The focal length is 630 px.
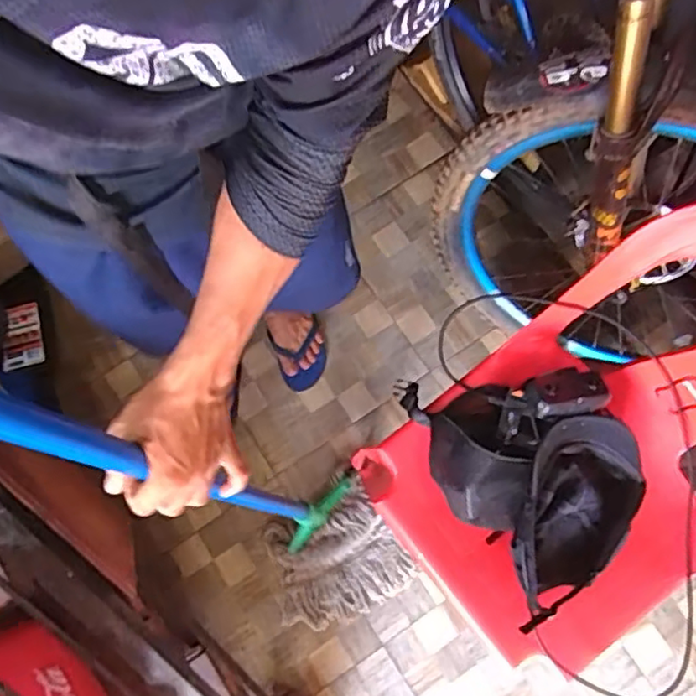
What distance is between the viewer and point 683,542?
822 mm

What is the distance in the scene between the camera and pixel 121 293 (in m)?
0.717

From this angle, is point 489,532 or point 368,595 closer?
point 489,532

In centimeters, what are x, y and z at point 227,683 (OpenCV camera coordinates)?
(-20.3, 56.7, 108.4)

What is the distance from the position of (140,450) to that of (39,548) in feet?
1.244

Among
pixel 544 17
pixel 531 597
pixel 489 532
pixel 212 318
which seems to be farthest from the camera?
pixel 544 17

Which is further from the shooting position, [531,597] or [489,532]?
[489,532]

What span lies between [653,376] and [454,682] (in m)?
0.769

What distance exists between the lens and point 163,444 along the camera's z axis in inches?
20.02

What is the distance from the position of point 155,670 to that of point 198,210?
663 millimetres

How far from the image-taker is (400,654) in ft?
4.159

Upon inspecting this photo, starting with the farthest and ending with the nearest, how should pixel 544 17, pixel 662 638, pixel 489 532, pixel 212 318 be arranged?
pixel 662 638 > pixel 544 17 > pixel 489 532 > pixel 212 318

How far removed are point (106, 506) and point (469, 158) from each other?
0.766m

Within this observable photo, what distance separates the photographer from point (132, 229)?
0.574m

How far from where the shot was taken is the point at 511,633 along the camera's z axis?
801mm

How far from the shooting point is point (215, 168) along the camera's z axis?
525 mm

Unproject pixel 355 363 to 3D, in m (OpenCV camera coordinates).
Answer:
(0.016, 0.033, 1.378)

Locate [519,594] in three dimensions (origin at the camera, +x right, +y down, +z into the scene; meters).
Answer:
(0.221, 0.318, 0.826)

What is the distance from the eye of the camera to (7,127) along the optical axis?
393 mm

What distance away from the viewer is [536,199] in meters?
1.396

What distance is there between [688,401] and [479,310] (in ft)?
1.870

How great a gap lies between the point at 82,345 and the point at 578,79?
1083 mm
